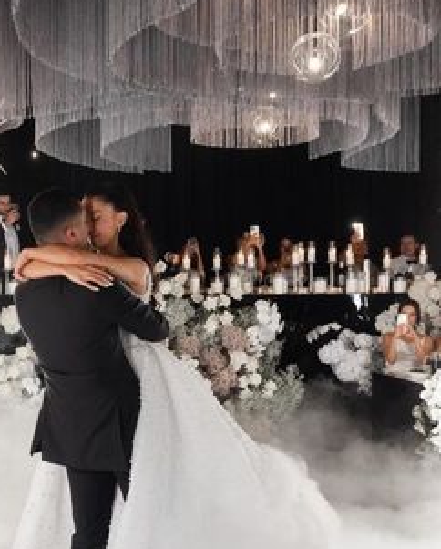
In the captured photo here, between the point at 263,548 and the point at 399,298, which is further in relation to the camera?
the point at 399,298

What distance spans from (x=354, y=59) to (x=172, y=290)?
2.53 m

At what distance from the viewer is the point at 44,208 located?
284 centimetres

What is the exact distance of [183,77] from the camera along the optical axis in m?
4.24

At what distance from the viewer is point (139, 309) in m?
2.78

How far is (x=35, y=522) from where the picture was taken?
10.5ft

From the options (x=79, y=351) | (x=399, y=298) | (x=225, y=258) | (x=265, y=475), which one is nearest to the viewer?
(x=79, y=351)

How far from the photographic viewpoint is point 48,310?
277 centimetres

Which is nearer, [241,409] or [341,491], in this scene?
[341,491]

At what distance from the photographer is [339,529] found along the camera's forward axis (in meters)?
4.12

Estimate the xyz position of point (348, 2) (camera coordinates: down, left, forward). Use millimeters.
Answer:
(-950, -449, 3465)

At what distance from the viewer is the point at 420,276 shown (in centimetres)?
761

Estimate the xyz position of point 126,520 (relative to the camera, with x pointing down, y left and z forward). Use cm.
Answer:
(73, 28, 281)

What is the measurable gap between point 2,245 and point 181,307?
3.95 metres

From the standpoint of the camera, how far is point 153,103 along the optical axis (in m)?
5.04

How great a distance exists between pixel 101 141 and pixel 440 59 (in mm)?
2295

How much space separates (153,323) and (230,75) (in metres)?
1.92

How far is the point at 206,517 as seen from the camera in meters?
2.93

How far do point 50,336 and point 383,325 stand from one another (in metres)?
4.71

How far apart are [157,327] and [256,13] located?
1.37 meters

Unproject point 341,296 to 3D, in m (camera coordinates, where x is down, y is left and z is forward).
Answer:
(0.18, -0.99, 7.87)

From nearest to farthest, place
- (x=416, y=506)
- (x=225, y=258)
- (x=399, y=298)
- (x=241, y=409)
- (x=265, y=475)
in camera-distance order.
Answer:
(x=265, y=475)
(x=416, y=506)
(x=241, y=409)
(x=399, y=298)
(x=225, y=258)

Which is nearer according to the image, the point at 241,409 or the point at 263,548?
the point at 263,548
